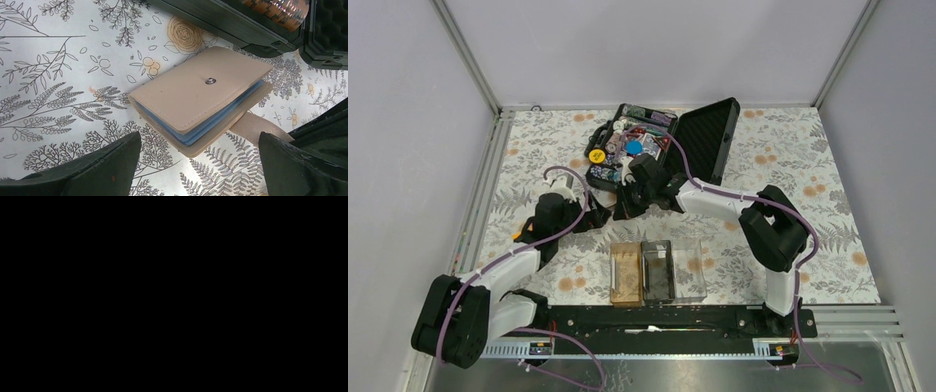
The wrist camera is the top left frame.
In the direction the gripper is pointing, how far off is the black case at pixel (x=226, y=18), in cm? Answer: ~10.5 cm.
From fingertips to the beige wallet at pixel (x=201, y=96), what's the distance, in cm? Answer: ~3.2 cm.
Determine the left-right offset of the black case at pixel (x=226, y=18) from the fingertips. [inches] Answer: Right 0.9 in.
